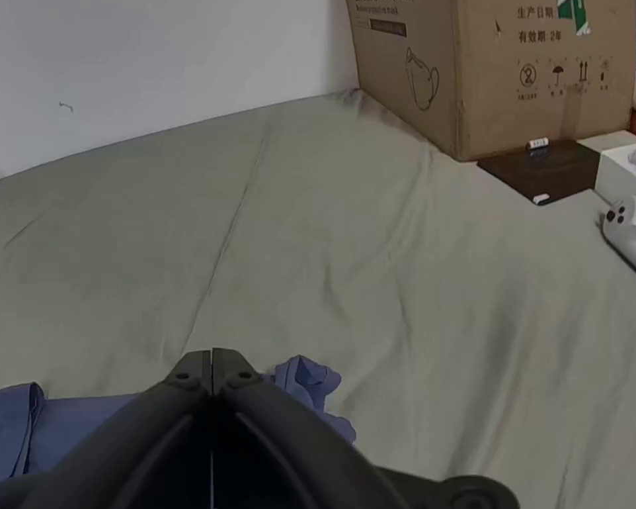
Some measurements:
Operator: depth from camera for point (357, 318)
(A) 2.635 metres
(B) 0.390 metres
(C) 1.394 metres
(D) 0.737 metres
Robot: (B) 0.390 metres
Operator: From where the camera stands, is point (458, 335) or point (175, 420) closer?
(A) point (175, 420)
(B) point (458, 335)
Robot: (A) point (175, 420)
Operator: How far is point (415, 235) from me, looking through this camera?
(A) 0.803 metres
(B) 0.487 metres
(C) 0.295 metres
Robot: (B) 0.487 metres
Operator: For this image, is the camera closer to point (484, 120) or not, when compared with point (125, 138)?
(A) Yes
(B) No
Robot: (A) Yes
Operator: Say the depth of point (338, 142).
(A) 3.363 metres
(B) 0.754 metres
(C) 7.101 metres
(D) 1.592 metres
Robot: (B) 0.754 metres
Operator: Could you tell me how far apart point (175, 420) and point (458, 335) really are?
(A) 0.153 metres
(B) 0.332 metres
(C) 0.721 metres
(D) 1.569 metres
Robot: (B) 0.332 metres
